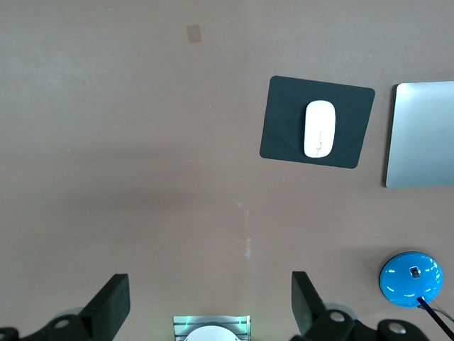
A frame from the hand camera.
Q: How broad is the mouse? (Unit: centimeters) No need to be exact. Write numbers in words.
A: six centimetres
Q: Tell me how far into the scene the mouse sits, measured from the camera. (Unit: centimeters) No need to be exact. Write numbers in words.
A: fifty-three centimetres
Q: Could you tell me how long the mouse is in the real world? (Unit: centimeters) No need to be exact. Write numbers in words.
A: eleven centimetres
